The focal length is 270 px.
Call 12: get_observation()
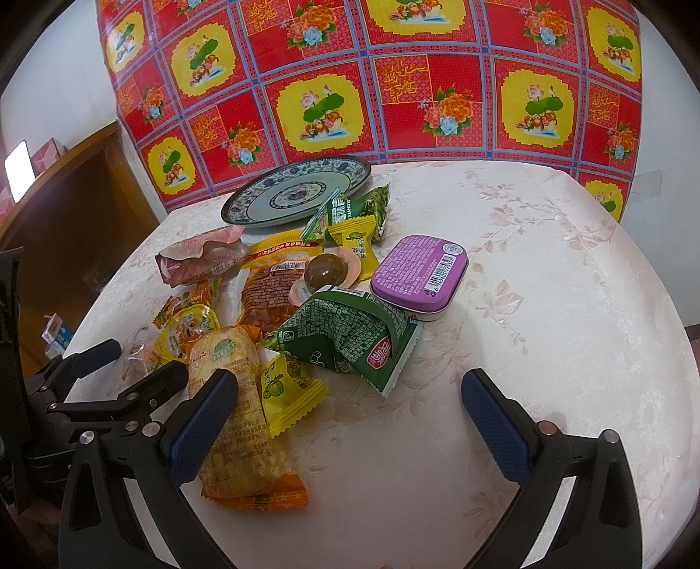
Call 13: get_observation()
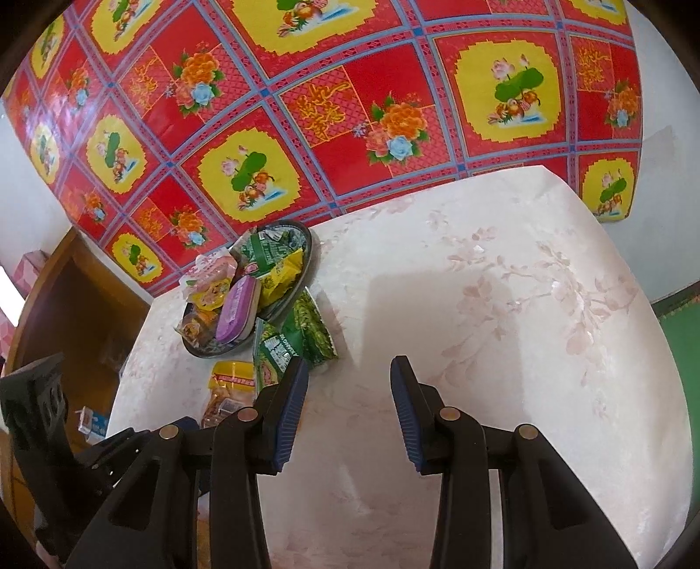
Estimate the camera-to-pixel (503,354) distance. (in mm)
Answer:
125
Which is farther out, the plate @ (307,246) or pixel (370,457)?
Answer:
plate @ (307,246)
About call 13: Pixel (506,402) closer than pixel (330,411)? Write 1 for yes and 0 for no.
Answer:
1
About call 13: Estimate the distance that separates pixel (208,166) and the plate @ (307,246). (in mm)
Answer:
158
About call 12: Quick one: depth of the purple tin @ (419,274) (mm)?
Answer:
144
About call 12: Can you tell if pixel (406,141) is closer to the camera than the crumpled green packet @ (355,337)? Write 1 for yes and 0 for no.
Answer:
0
